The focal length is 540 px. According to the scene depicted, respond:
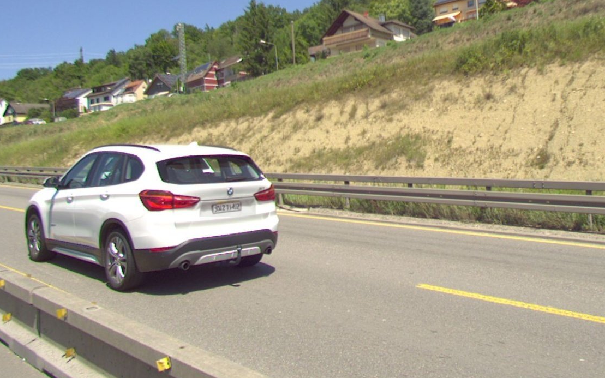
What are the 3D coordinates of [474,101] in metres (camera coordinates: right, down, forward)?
(6.18, -3.03, 18.85)

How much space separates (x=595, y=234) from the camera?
28.2 feet

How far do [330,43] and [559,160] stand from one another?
6543cm

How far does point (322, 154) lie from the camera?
68.8ft

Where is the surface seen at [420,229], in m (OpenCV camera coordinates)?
(2.29, 0.77, 10.36)

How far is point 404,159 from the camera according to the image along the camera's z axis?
17.9 meters

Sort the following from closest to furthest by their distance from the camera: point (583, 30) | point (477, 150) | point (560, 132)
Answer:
point (560, 132)
point (477, 150)
point (583, 30)

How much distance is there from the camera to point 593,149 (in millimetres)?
13569

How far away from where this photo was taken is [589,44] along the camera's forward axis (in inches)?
715

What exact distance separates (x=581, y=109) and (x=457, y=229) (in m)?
8.21

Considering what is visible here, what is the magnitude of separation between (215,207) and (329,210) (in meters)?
1.20

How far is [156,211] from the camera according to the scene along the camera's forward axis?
545 centimetres

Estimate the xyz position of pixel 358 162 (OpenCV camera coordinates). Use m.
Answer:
(2.00, -0.93, 19.20)

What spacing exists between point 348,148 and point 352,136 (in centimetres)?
82

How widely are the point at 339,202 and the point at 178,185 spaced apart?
168cm

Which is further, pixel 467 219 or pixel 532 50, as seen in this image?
pixel 532 50

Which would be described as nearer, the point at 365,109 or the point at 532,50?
the point at 532,50

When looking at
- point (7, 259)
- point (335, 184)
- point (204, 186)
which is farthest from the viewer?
point (7, 259)

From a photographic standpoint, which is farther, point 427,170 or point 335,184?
point 427,170

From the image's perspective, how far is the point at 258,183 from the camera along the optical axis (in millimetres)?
5199

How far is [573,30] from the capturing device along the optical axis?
63.3ft

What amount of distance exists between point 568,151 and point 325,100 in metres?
14.1

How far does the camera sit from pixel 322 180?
5.45 meters
